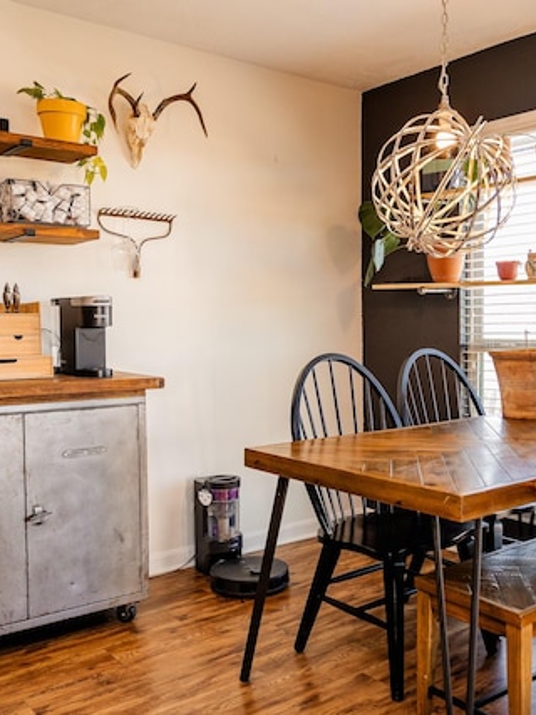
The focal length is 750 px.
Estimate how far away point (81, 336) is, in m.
2.88
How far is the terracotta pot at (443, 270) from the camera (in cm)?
356.4
